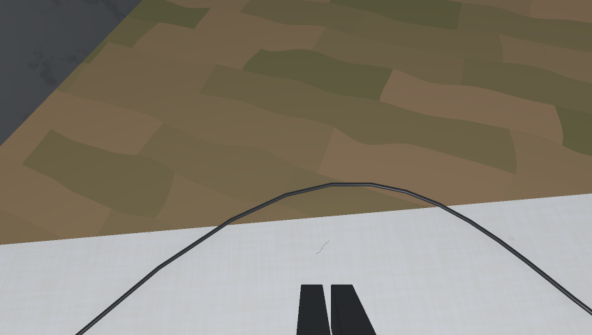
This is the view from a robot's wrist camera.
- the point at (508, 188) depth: 10.1 inches
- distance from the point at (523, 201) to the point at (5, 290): 15.9 inches
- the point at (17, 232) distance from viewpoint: 10.4 inches
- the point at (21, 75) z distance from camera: 17.4 inches
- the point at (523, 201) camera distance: 9.8 inches
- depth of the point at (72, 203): 10.8 inches
